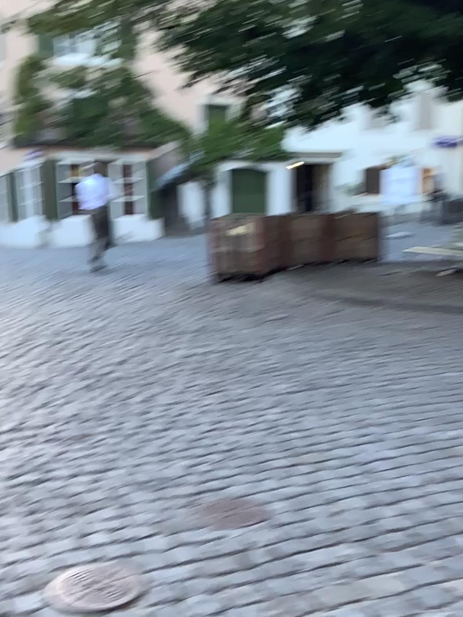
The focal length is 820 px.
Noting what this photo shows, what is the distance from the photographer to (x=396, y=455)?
3.98 meters

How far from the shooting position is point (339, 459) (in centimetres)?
395

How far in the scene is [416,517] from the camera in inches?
127

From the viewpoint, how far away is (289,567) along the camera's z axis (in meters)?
2.81

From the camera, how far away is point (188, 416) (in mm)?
4781

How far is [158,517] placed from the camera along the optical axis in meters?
3.30

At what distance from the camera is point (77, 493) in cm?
358

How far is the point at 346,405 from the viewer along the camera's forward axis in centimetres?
491

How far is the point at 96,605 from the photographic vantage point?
8.36ft
